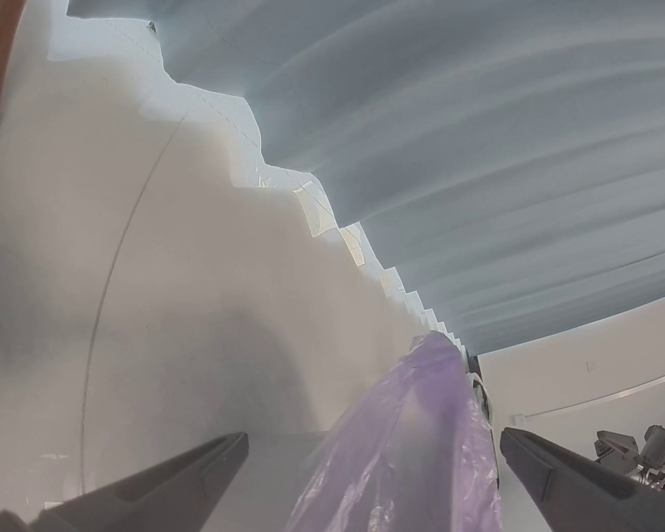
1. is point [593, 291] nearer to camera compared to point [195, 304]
no
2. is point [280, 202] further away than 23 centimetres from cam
yes
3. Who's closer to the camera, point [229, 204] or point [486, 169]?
point [229, 204]
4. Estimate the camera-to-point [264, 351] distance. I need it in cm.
34
